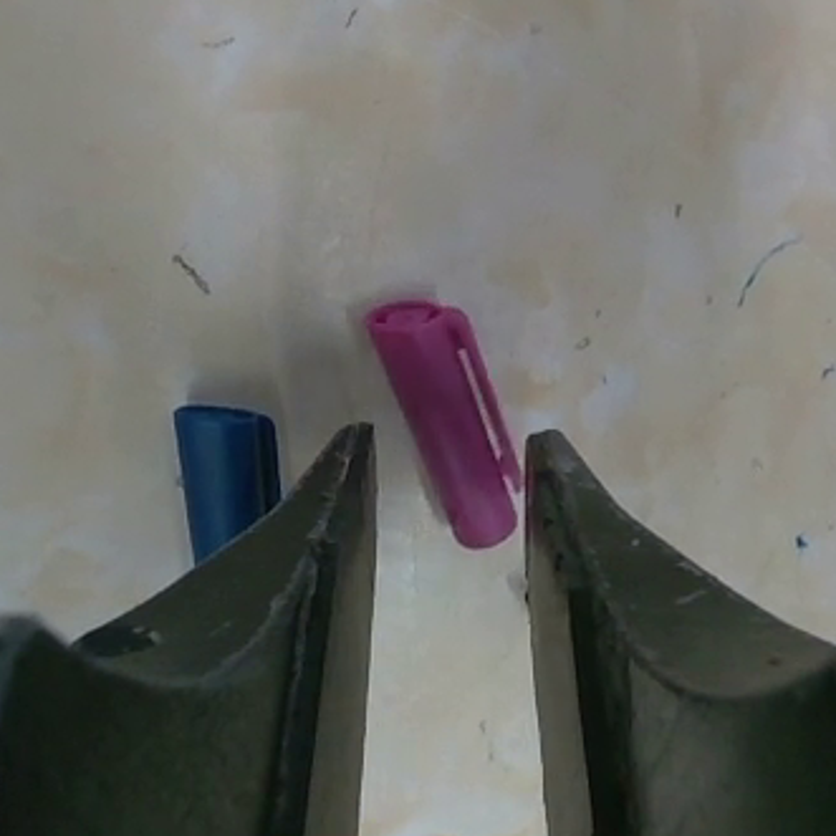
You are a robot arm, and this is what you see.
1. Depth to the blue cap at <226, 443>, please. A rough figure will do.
~138 millimetres
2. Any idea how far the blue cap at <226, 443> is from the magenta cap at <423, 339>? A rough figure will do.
~33 millimetres
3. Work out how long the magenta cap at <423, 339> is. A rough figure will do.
~44 millimetres
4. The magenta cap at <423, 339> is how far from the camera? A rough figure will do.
~149 millimetres
